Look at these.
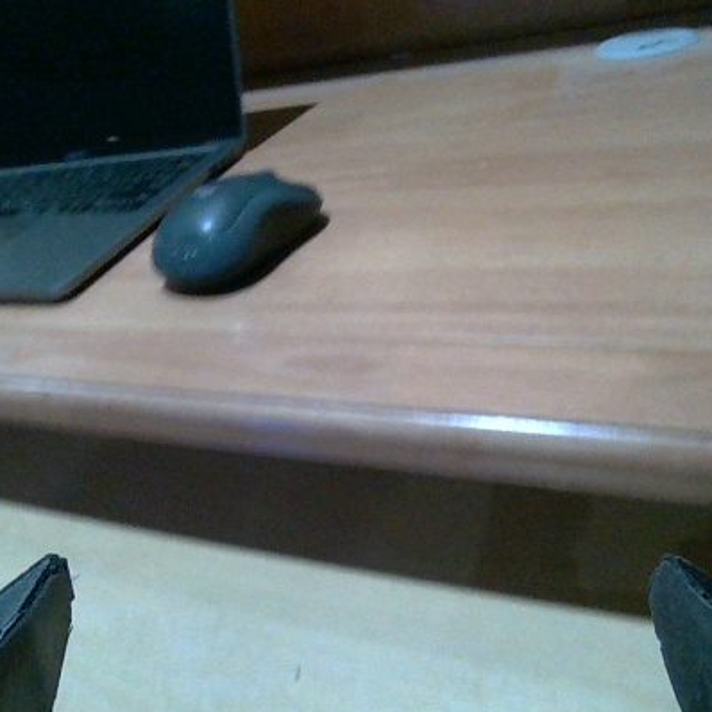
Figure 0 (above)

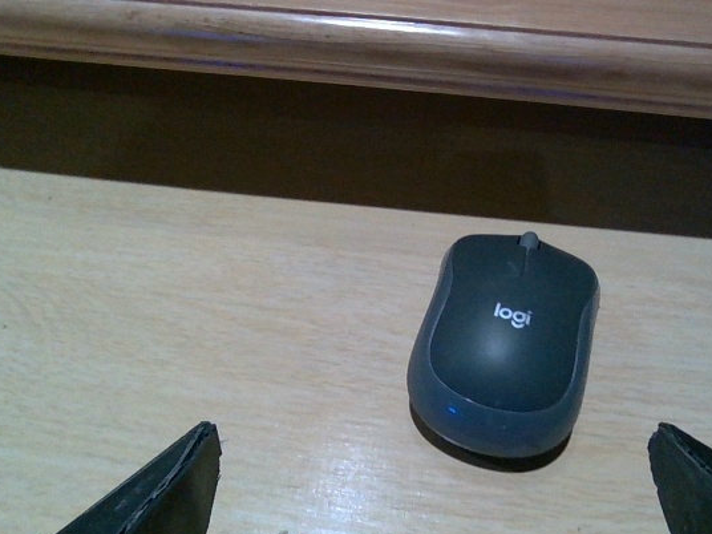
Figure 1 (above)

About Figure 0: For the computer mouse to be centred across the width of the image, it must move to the right.
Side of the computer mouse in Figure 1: right.
